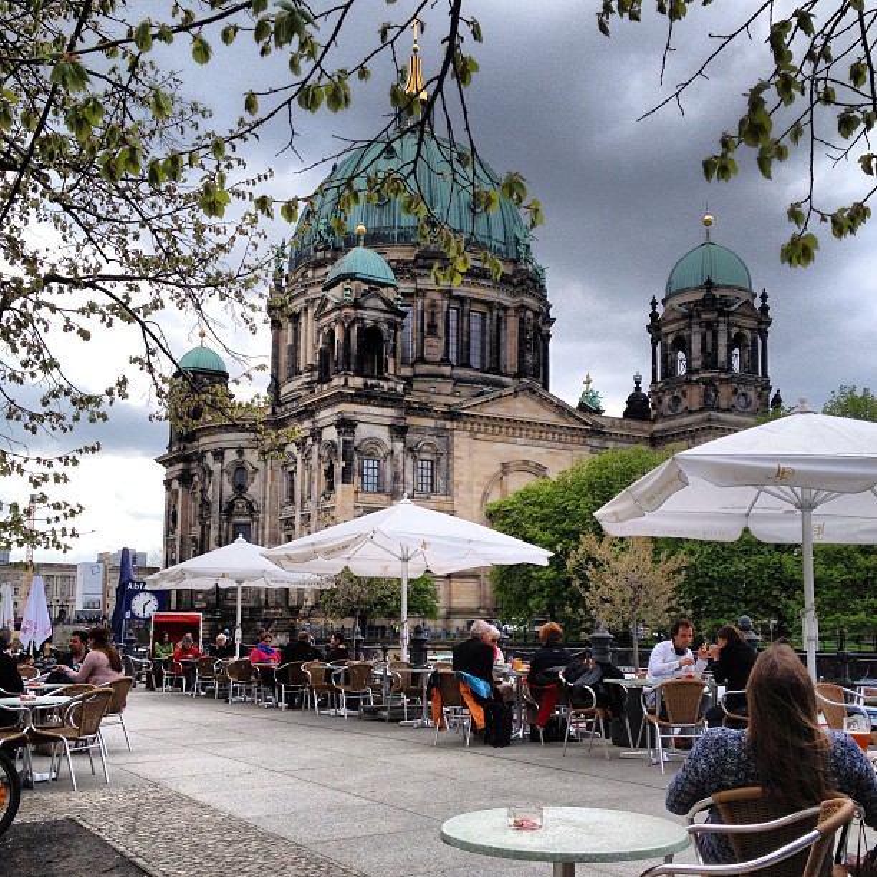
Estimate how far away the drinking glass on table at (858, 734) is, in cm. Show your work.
Edges: (862, 713), (862, 750)
Physical size ~ 20.6 cm
Apparent size = 750 - 713 = 37 px
Focal length ~ 1220 px
Depth = focal length * physical size / apparent size = 1220 * 20.6 / 37 = 679.2 cm
